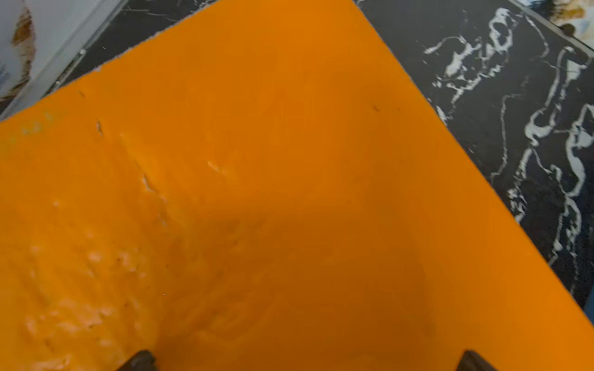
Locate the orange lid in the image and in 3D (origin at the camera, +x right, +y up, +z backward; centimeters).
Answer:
(259, 164), at (-1.3, 0.7, -11.4)

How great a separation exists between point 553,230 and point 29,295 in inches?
12.98

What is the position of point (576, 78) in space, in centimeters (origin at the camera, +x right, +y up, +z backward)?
(25.7, 9.1, -27.4)

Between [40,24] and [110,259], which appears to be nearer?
[110,259]

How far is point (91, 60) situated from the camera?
8.90 inches

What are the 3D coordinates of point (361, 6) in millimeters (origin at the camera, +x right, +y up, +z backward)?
(55, 141, -262)

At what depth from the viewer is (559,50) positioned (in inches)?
10.93

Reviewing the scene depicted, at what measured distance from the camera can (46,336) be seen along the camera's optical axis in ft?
0.334

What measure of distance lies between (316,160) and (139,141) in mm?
67

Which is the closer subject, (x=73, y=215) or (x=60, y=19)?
(x=73, y=215)

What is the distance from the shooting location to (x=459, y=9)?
27.3 centimetres

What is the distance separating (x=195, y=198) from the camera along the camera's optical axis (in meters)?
0.113

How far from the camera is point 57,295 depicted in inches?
4.15

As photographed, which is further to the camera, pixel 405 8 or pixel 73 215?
pixel 405 8

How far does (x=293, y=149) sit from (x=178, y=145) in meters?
0.043

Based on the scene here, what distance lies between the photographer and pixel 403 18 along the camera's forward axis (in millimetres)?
265

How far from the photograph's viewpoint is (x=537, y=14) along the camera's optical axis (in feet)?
1.014

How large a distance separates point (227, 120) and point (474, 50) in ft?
0.826
